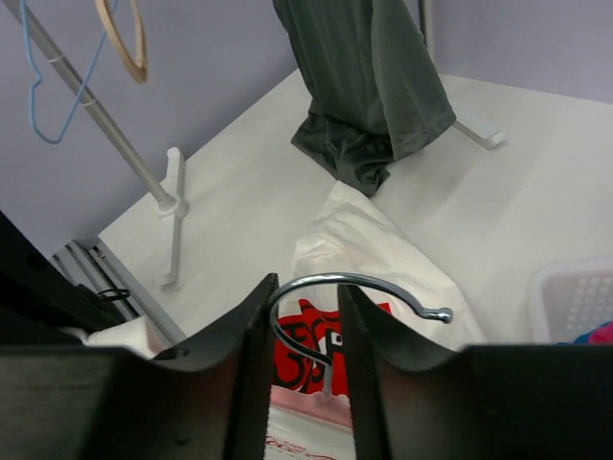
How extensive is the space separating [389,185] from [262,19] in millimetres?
547

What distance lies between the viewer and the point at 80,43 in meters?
0.642

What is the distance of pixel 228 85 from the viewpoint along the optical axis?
0.886 metres

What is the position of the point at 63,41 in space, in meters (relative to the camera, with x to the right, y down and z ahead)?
(-0.416, -0.325, 0.625)

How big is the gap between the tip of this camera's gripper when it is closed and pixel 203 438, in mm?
95

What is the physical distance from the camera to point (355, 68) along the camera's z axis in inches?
20.49

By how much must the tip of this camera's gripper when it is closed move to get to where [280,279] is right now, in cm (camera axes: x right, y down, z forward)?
(-4.4, 4.9, 42.2)

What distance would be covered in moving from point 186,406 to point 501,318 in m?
0.473

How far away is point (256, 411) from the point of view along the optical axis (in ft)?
0.278

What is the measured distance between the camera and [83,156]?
2.382 ft

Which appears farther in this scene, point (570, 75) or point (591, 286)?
point (570, 75)

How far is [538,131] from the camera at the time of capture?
23.80 inches

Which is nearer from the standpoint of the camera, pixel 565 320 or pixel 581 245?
pixel 565 320

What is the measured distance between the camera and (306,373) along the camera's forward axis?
0.453 m

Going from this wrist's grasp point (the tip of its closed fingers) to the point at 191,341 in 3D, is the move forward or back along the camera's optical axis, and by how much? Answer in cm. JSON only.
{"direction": "back", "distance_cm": 6.5}

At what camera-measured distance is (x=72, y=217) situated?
0.761m

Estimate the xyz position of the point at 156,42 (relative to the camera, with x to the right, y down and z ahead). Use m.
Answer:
(-0.303, -0.377, 0.731)

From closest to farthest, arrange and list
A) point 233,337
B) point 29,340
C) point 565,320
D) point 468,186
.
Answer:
point 233,337 → point 29,340 → point 565,320 → point 468,186

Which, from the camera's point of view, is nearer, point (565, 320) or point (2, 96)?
point (565, 320)

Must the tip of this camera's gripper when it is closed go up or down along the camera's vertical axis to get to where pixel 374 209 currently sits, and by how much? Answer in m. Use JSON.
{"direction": "up", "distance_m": 0.058}

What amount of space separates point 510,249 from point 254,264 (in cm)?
37.4

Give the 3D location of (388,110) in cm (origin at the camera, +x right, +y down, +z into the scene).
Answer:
(8.6, -13.6, 41.2)

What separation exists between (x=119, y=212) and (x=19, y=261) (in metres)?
0.726

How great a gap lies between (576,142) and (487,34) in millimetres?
246

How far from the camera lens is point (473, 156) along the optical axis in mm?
611

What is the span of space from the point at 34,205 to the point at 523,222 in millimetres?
840

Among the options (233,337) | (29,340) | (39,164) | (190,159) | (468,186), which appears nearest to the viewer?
(233,337)
